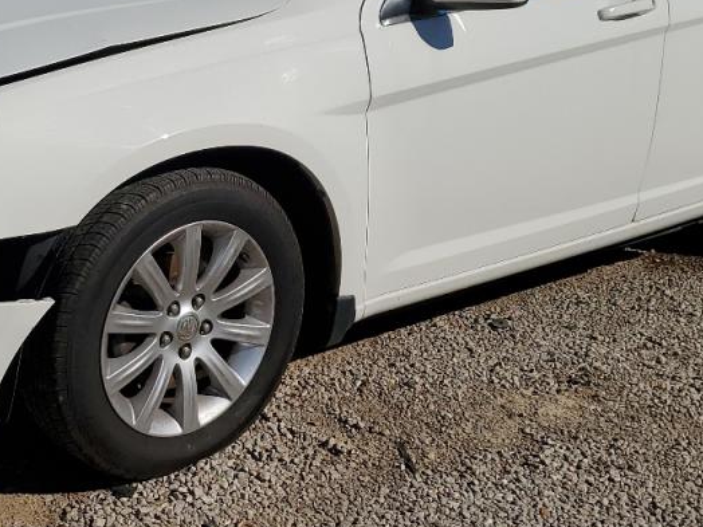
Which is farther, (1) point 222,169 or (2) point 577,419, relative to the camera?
(2) point 577,419

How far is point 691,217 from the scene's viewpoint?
486cm

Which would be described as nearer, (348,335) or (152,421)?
(152,421)

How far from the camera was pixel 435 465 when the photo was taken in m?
3.72

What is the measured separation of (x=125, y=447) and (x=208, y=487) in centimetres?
28

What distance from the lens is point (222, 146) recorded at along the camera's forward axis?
130 inches

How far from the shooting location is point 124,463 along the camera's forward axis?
3.36 metres

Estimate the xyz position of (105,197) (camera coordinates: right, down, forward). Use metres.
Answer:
(-0.55, -0.15, 3.11)

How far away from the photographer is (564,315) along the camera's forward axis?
15.7 feet

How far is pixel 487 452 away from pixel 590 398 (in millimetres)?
514

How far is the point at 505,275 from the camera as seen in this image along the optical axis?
425 centimetres

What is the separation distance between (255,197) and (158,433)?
0.62m

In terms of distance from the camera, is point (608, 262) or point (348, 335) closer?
point (348, 335)

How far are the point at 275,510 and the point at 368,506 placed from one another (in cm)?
23

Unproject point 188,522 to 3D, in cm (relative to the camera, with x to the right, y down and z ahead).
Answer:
(-39, 61, 336)

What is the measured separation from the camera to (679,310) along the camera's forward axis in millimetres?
4918

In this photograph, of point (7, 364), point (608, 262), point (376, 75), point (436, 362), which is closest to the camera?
point (7, 364)

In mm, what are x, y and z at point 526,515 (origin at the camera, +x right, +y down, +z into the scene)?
(415, 601, 3507)

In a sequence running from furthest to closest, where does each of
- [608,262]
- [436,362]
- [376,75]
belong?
[608,262], [436,362], [376,75]

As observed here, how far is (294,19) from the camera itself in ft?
11.6

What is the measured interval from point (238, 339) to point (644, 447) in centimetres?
118

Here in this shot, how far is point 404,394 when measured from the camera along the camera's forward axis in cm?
412

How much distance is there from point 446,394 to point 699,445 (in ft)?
2.28
